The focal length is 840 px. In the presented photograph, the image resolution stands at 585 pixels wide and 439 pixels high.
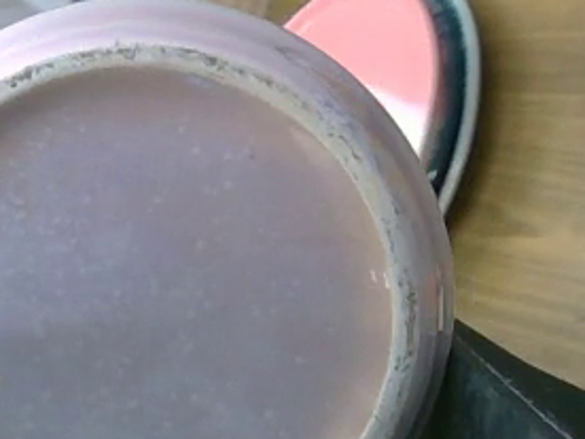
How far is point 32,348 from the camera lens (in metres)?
0.106

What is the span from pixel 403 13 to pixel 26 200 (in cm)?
38.1

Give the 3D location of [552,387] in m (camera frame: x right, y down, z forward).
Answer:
(0.031, 0.020, 0.104)

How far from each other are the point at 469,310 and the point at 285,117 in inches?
13.08

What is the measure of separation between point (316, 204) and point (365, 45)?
1.273 ft

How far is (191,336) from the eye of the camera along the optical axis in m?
0.108

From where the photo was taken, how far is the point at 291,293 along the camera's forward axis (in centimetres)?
10.9

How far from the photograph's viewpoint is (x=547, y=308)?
384mm

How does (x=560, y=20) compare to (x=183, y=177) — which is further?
(x=560, y=20)

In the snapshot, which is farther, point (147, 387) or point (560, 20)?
point (560, 20)

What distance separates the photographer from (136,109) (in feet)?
0.338

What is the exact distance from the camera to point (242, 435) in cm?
11.0

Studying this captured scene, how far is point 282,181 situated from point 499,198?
0.332m

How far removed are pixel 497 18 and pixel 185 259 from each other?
38.5 centimetres

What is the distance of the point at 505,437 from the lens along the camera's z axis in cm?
9.9

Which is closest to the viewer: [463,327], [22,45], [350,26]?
[22,45]

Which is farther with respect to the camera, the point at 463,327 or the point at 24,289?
the point at 463,327

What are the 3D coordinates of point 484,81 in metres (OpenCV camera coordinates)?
(0.099, -0.072, 0.451)

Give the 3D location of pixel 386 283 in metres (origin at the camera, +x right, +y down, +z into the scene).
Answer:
(0.012, 0.008, 0.109)

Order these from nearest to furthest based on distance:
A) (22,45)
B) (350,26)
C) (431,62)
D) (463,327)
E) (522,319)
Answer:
(22,45) → (463,327) → (522,319) → (431,62) → (350,26)

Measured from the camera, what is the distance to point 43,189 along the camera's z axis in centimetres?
10.3

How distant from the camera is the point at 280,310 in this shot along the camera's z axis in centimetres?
10.9

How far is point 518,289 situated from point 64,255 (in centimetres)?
32.4
